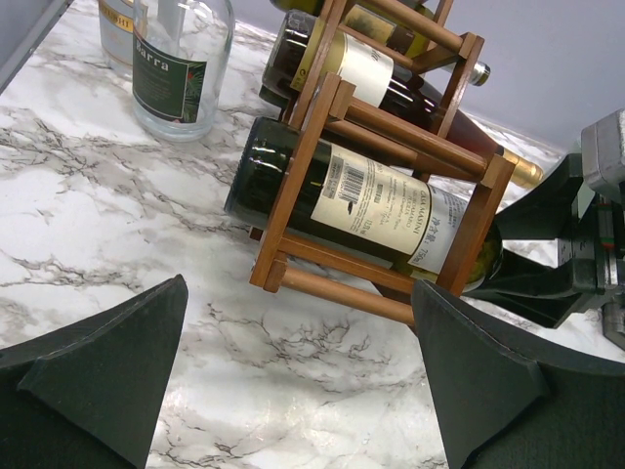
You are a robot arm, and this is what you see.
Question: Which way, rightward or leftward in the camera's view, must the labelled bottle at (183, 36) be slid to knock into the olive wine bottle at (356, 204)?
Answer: rightward

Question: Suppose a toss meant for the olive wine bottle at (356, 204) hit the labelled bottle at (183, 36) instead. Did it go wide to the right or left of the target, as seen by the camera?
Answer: left

